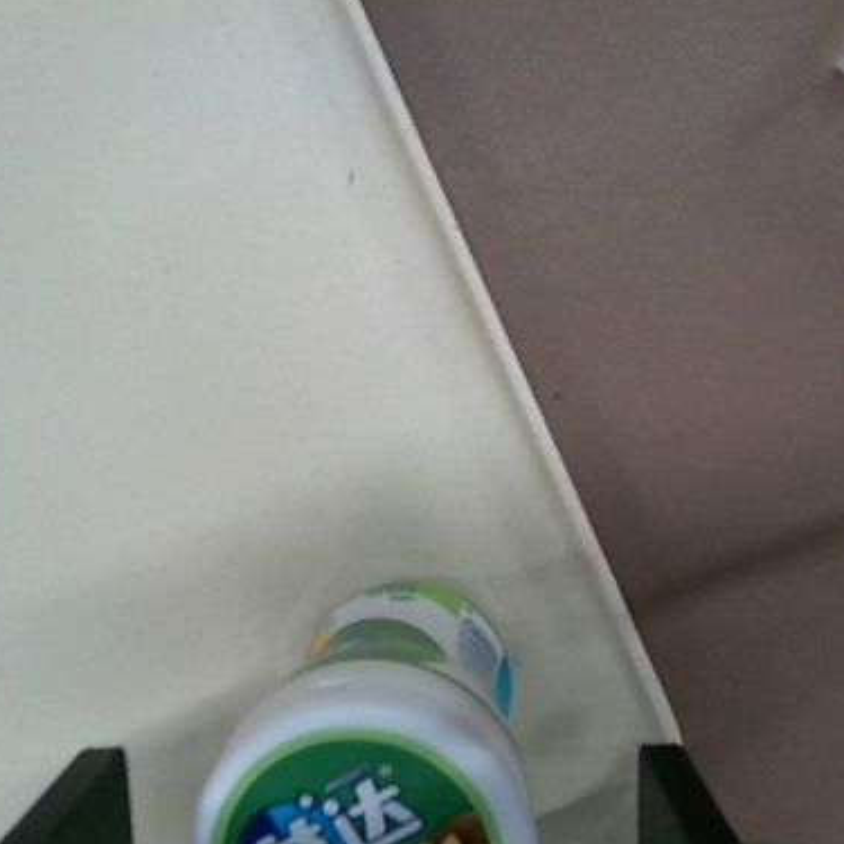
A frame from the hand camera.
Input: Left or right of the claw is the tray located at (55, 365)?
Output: left
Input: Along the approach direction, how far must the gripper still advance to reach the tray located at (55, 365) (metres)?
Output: 0.065
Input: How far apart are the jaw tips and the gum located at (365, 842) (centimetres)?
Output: 2.1
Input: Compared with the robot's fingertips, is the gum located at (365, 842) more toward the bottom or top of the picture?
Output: bottom
